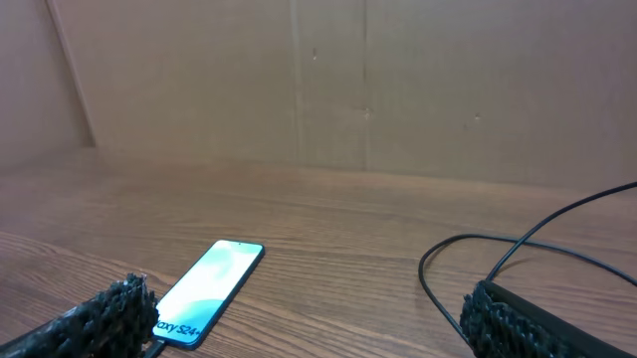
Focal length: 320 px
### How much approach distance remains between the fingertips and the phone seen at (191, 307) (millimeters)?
179

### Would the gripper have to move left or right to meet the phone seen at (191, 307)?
left

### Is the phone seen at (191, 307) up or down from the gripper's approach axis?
down

